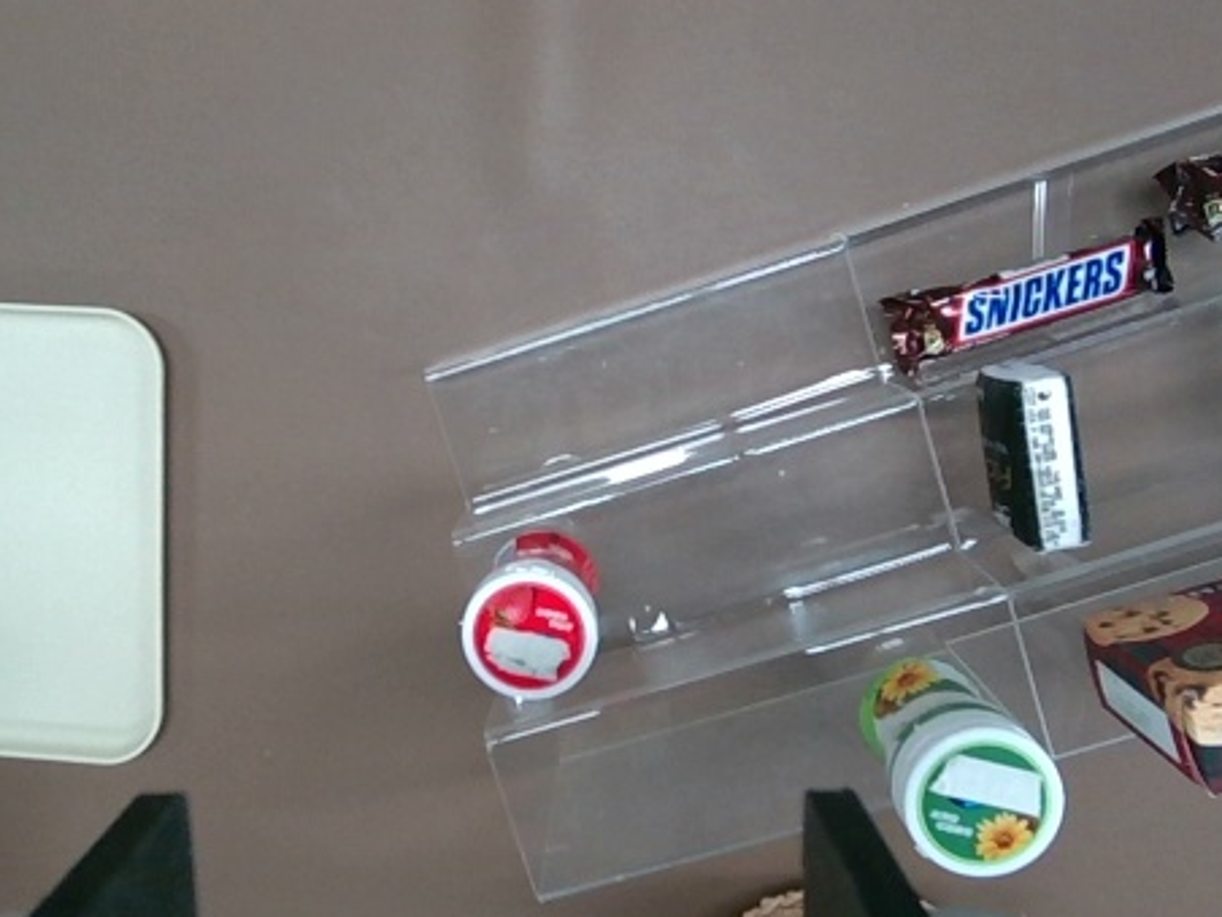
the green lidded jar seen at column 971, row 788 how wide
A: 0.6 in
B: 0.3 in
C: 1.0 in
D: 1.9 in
D: 1.9 in
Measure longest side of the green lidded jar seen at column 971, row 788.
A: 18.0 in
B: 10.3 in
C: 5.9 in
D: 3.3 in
D: 3.3 in
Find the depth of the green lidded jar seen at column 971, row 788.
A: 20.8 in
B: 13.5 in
B: 13.5 in
